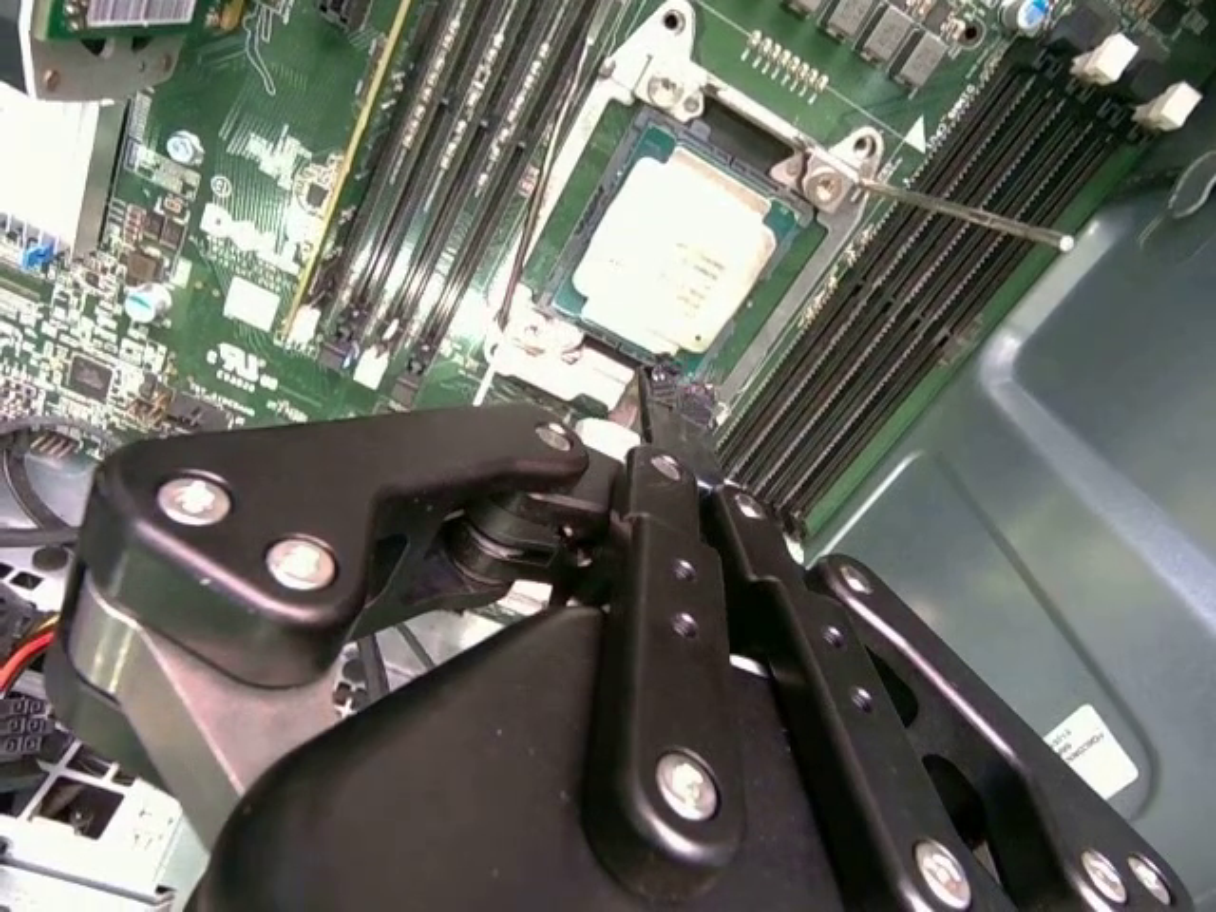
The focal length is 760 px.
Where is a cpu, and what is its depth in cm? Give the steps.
Location: (684, 249)
Endpoints: (625, 337), (724, 175)
Size in pixels = sqrt((724 - 625)**2 + (337 - 175)**2) = 190 px
True size ~ 4.8 cm
Depth = focal length * true size / size in pixels = 760 * 4.8 / 190 = 19.2 cm
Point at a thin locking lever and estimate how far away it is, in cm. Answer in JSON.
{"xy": [950, 208], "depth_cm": 15.0}
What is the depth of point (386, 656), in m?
0.294
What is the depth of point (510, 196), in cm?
19.2
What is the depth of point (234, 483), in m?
0.075
